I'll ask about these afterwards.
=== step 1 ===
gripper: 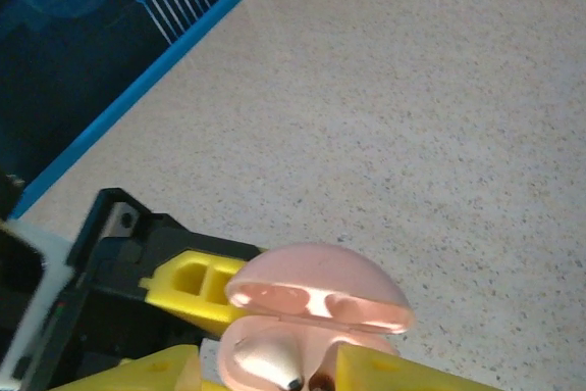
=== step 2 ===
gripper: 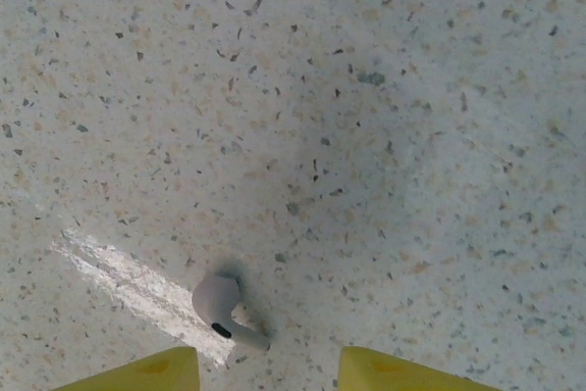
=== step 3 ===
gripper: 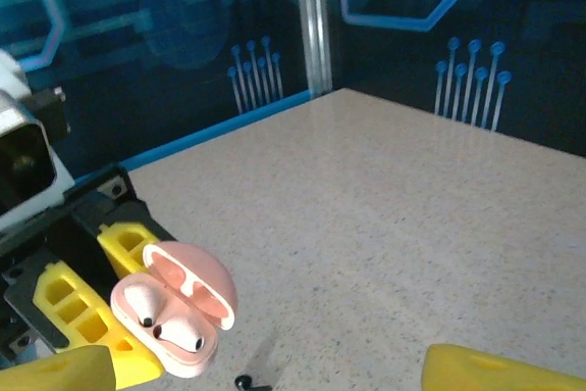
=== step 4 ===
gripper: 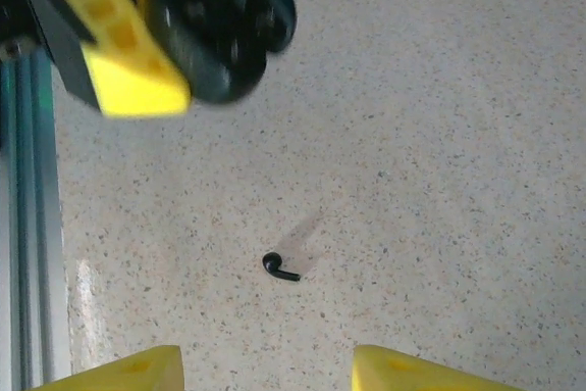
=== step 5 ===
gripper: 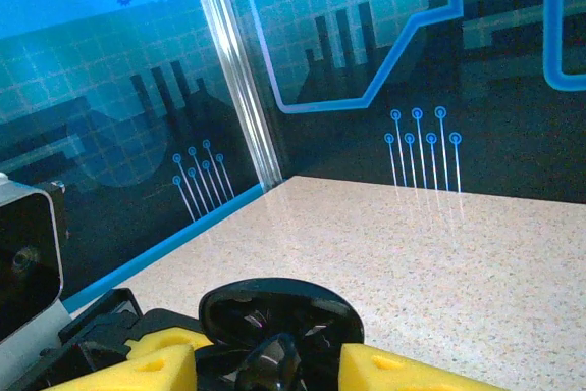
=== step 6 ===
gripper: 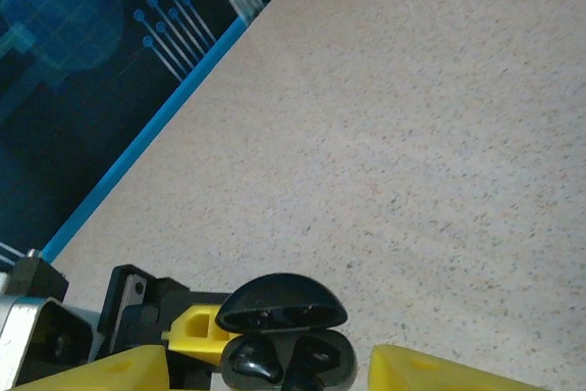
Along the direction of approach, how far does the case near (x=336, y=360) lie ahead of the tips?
approximately 3.2 cm
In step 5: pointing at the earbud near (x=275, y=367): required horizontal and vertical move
0.2 cm to the right, 0.1 cm down
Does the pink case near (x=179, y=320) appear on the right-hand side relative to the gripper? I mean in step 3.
no
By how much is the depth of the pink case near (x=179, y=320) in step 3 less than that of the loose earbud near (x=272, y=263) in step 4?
16.2 cm
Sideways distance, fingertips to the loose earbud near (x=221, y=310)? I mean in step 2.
1.5 cm to the left
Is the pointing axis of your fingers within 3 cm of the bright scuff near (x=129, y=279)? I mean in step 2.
no
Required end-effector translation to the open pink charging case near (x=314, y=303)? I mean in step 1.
1.2 cm to the right, 0.7 cm up, 1.3 cm forward
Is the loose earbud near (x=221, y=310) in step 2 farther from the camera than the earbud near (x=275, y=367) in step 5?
yes
